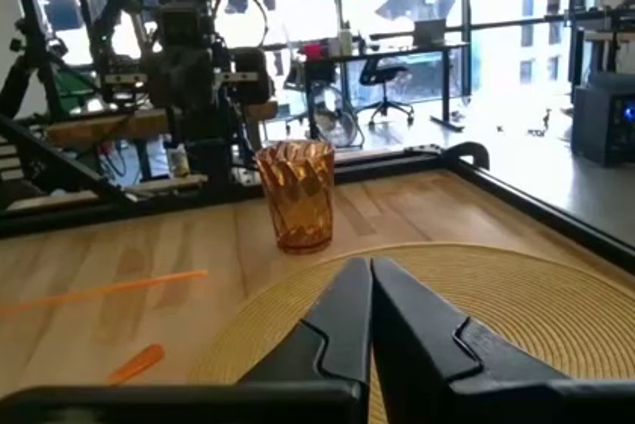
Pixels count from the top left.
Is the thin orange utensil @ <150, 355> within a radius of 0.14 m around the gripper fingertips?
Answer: No.
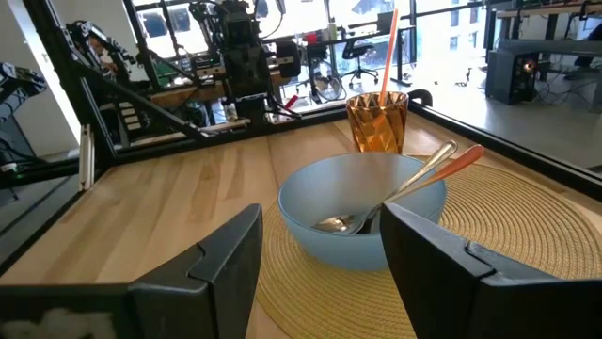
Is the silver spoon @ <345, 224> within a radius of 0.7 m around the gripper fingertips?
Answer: Yes.
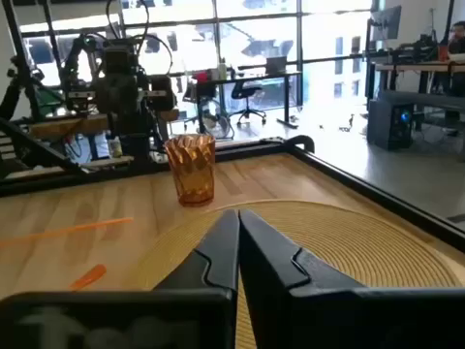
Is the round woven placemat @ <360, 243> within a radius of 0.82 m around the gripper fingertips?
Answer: Yes.
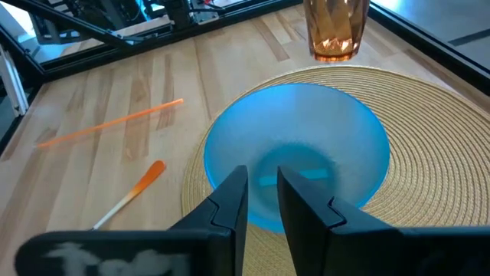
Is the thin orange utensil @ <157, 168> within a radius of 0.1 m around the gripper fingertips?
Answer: No.
